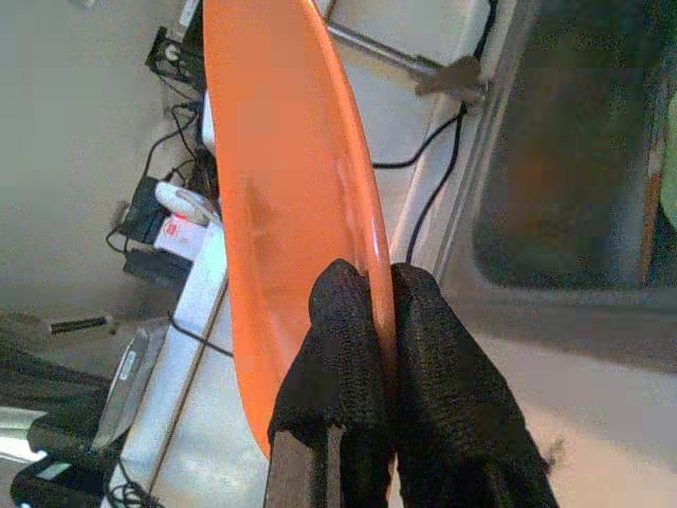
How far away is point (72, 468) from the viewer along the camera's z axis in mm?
468

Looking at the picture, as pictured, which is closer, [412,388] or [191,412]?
[412,388]

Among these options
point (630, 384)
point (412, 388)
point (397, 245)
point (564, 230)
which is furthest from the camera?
point (397, 245)

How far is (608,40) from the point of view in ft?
1.389

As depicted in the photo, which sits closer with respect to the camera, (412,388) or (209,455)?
(412,388)

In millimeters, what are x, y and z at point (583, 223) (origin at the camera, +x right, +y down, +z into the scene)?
(226, -34, 397)

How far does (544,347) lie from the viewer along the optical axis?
8.72 inches

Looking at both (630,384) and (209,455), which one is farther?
(209,455)

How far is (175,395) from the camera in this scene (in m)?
0.442

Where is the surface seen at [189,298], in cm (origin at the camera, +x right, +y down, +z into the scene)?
(-16.1, 4.2, 45.0)

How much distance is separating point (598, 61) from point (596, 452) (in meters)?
0.406

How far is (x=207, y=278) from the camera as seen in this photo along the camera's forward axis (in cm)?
45.3

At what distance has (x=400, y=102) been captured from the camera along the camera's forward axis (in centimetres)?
51.4

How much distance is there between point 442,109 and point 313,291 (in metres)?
0.473

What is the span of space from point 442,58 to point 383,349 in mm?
541

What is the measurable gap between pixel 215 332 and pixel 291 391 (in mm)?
421

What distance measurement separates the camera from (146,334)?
0.411 m

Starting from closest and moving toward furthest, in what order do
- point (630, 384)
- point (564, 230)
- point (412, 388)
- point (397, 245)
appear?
point (412, 388), point (630, 384), point (564, 230), point (397, 245)

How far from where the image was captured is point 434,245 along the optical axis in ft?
1.505

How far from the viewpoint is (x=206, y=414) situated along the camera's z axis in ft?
1.491

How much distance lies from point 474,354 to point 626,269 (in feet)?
1.309

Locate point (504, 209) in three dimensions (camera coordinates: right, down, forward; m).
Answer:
(0.150, -0.047, 0.395)

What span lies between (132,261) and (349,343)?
0.499 m
